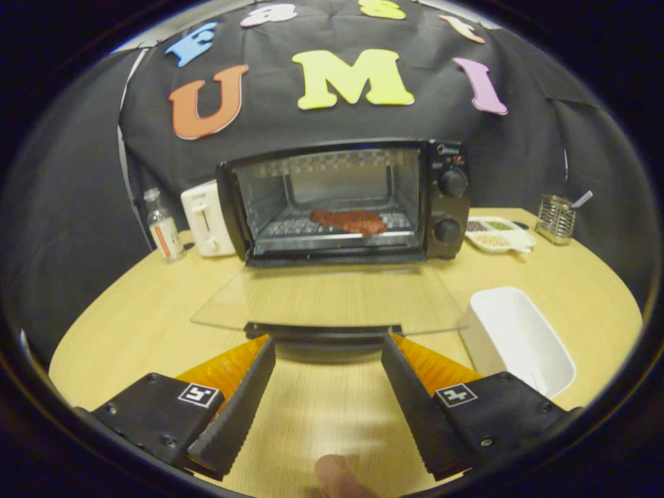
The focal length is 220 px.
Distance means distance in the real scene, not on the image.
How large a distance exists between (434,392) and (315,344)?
11.8 centimetres

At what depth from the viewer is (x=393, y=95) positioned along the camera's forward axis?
1.599 feet

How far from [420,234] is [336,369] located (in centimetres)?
22.5

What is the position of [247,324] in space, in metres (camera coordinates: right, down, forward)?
(-0.079, 0.082, 0.189)

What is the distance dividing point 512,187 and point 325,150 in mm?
752

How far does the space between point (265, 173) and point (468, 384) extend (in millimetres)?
379

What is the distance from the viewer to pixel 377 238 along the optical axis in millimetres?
316

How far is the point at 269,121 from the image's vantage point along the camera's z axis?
1.755ft

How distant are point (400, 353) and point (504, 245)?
33.9cm

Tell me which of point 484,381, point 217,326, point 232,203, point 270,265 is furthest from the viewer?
point 270,265

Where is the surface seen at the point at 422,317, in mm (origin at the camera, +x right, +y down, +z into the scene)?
(101, 88, 223)

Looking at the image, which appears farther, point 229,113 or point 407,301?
point 229,113

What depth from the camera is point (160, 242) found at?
391 mm

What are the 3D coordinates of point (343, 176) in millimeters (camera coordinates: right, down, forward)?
(25, -183, 462)

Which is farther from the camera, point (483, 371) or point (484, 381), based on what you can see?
point (483, 371)

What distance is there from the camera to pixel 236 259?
41.0cm

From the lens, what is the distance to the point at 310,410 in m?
0.131

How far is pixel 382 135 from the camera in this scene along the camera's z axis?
0.547 metres

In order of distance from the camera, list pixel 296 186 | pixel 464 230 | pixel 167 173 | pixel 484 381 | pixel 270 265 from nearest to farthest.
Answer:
pixel 484 381 < pixel 464 230 < pixel 270 265 < pixel 296 186 < pixel 167 173

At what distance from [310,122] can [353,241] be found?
47.1 cm

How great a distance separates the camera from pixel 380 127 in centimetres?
53.8

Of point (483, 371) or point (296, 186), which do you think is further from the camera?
point (296, 186)

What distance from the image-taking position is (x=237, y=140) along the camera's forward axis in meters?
0.554
